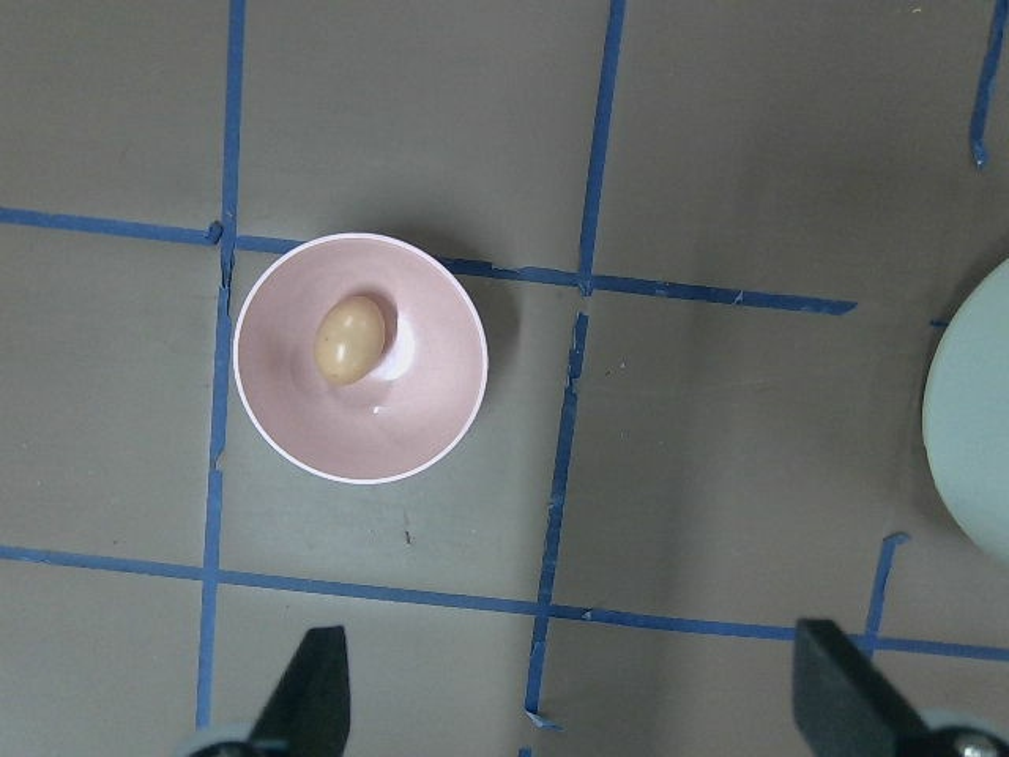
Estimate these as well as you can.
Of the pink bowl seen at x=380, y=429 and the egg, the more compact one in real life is the egg.
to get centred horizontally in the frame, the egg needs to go right.
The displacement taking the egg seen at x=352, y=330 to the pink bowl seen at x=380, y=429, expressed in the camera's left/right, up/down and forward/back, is 0.014 meters to the right, 0.065 meters down and 0.022 meters forward.
